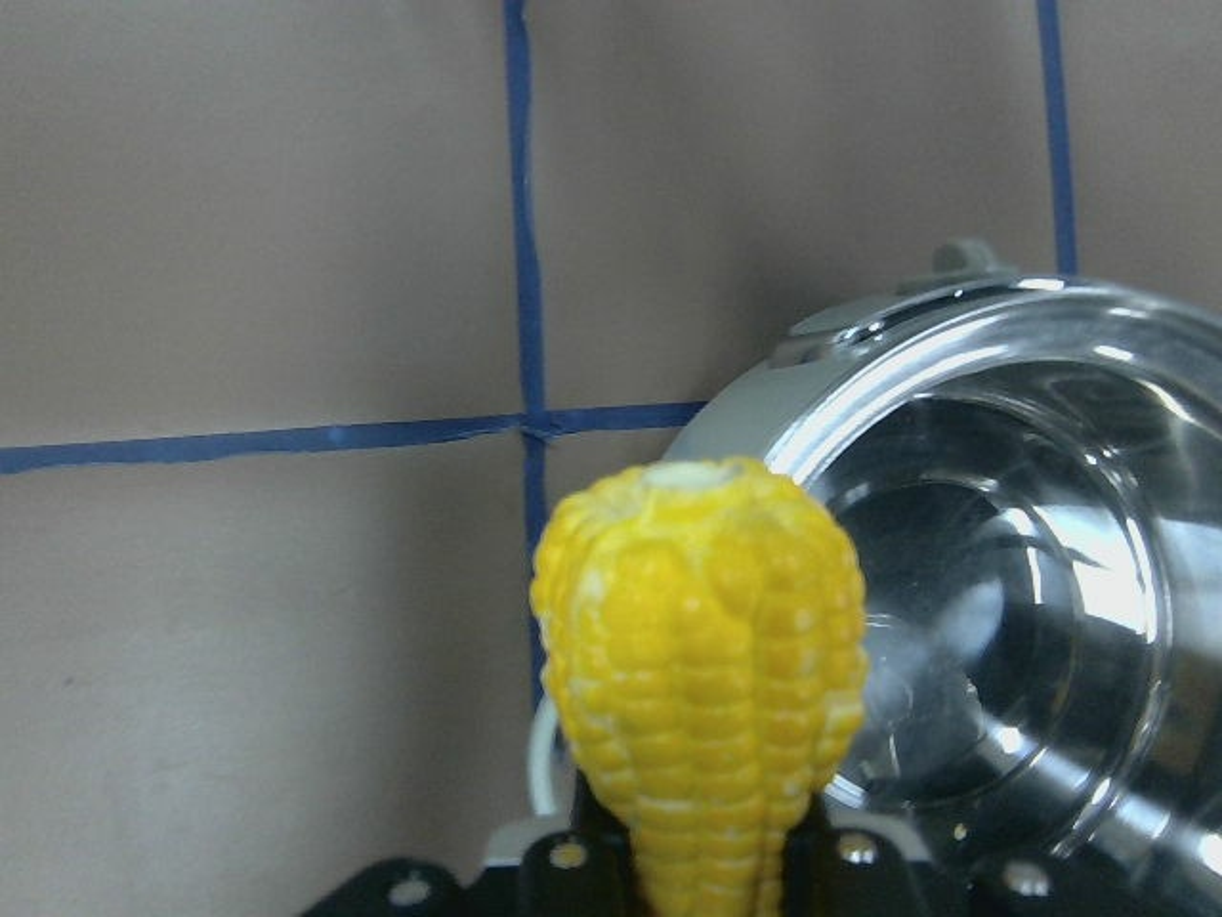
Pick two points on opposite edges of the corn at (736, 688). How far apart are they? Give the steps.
Real size ≈ 4.6 cm
Edge pixels: (551, 697), (862, 682)
Size in the image = √((862 - 551)² + (697 - 682)²) = 311 px
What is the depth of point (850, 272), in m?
0.386
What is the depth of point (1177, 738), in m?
0.336
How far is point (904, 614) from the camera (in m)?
0.366
